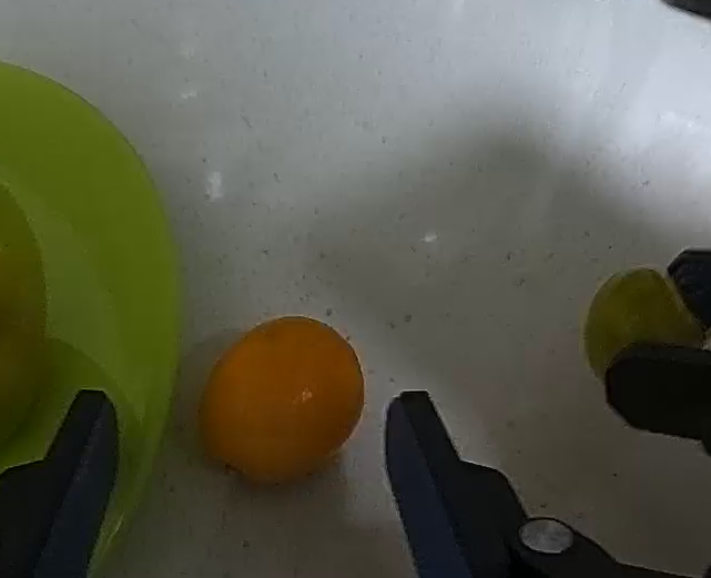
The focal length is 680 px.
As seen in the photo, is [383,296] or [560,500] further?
[383,296]

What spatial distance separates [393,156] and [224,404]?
11.0cm

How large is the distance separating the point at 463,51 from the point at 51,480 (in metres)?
0.22

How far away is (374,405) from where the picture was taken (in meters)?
0.16

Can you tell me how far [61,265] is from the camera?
0.512 feet

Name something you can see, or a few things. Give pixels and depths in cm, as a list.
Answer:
- white counter (371, 146): 21.2 cm
- green plate (60, 191): 16.7 cm

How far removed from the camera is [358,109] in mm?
224

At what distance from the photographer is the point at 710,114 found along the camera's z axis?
25.1cm

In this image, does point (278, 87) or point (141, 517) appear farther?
point (278, 87)

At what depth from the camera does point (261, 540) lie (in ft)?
0.45

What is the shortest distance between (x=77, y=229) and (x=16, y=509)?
9.8 centimetres

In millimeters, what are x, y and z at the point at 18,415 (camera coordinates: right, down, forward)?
(-67, 27, 125)

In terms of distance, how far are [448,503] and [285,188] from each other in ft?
0.42

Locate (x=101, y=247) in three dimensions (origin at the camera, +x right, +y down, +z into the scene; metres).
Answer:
(-0.061, -0.010, 0.157)

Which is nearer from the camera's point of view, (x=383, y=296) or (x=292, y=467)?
(x=292, y=467)

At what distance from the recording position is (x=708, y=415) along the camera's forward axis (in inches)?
4.29

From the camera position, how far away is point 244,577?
0.433 feet

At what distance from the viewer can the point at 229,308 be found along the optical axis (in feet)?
0.56
